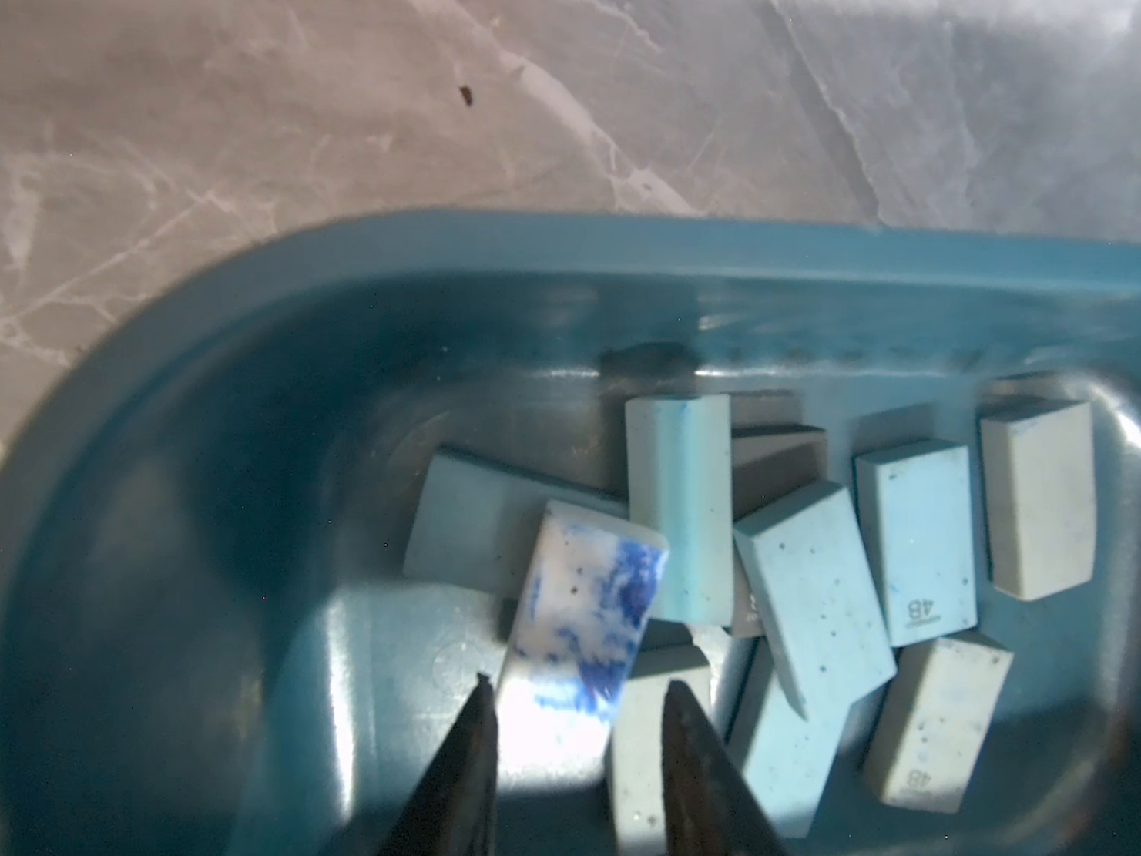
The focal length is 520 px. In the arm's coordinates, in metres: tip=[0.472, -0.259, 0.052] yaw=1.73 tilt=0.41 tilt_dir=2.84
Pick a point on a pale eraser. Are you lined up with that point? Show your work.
Pale eraser: at (916, 514)
Spot straight below the gripper: (573, 670)
Offset right in the picture ≈ 0.085 m
Offset up in the picture ≈ 0.025 m
Picture right, in the arm's axes = (cos(yaw), sin(yaw)) = (cos(1.73), sin(1.73)) = (-0.159, 0.987)
Picture up, in the arm's axes = (-sin(yaw), cos(yaw)) = (-0.987, -0.159)
Move = offset right * picture right + offset up * picture up = 0.085 * (-0.159, 0.987) + 0.025 * (-0.987, -0.159) = (-0.038, 0.080) m
Target = tip + move = (0.472, -0.259) + (-0.038, 0.080) = (0.434, -0.179) m
Length of the move = sqrt((-0.038)^2 + 0.080^2) = 0.089 m
Lined up (within 0.02 m)? 0.089 >= 0.02, so no
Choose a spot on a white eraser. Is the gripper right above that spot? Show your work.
White eraser: at (1034, 440)
Spot straight below the gripper: (573, 670)
Offset right in the picture ≈ 0.117 m
Offset up in the picture ≈ 0.040 m
Picture right, in the arm's axes = (cos(yaw), sin(yaw)) = (cos(1.73), sin(1.73)) = (-0.159, 0.987)
Picture up, in the arm's axes = (-sin(yaw), cos(yaw)) = (-0.987, -0.159)
Move = offset right * picture right + offset up * picture up = 0.117 * (-0.159, 0.987) + 0.040 * (-0.987, -0.159) = (-0.058, 0.109) m
Target = tip + move = (0.472, -0.259) + (-0.058, 0.109) = (0.414, -0.150) m
Length of the move = sqrt((-0.058)^2 + 0.109^2) = 0.123 m
Lined up (within 0.02 m)? 0.123 >= 0.02, so no
